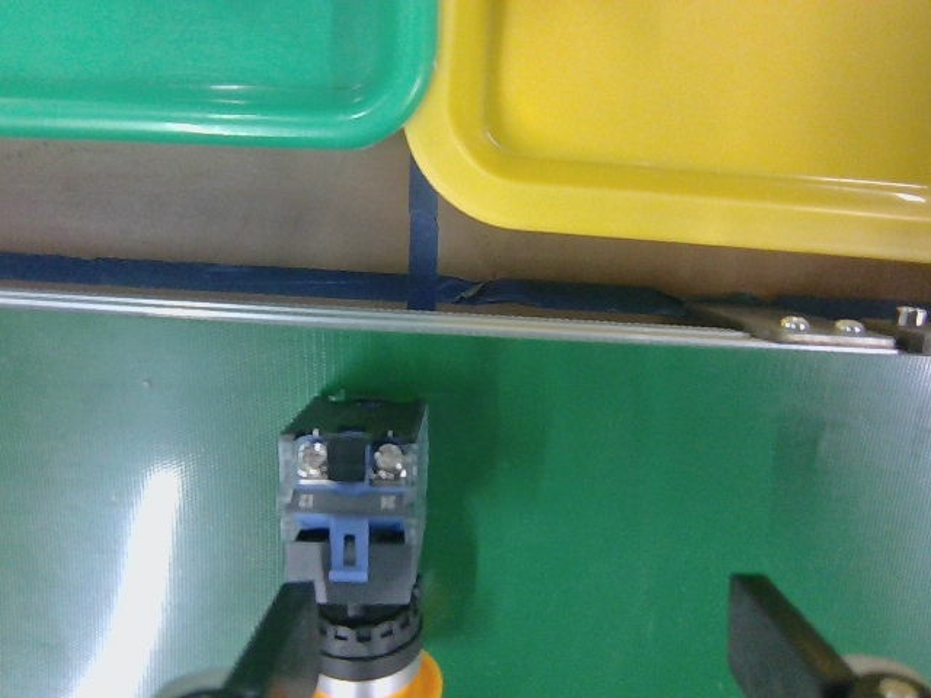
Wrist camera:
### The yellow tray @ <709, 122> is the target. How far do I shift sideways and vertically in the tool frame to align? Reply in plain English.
To center the yellow tray @ <709, 122> on the tool axis, the gripper moves 67 mm right and 125 mm up.

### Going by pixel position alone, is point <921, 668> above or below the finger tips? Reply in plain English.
In the picture, point <921, 668> is below the finger tips.

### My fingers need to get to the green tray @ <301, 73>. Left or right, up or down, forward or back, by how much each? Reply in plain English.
Should be 65 mm left, 139 mm up and 71 mm forward.

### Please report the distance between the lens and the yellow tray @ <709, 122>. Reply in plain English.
Around 223 mm.

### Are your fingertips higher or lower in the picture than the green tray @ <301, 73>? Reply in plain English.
In the picture, the fingertips appear lower than the green tray @ <301, 73>.

